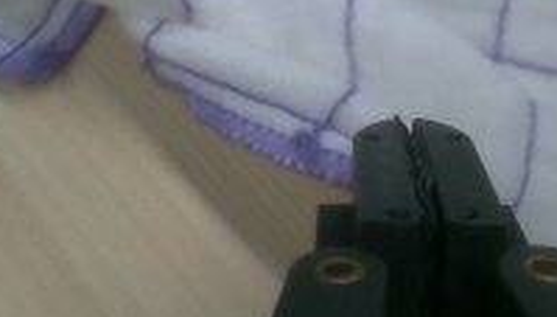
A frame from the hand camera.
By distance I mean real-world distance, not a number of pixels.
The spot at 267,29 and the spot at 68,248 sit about 3in from each other.
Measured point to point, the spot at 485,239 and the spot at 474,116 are 3in apart.
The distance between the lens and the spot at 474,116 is 5in.
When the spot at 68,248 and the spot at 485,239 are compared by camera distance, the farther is the spot at 68,248.
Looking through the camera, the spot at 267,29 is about 6in away.
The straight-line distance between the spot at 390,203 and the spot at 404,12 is 4in.
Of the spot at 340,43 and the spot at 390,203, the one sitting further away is the spot at 340,43.
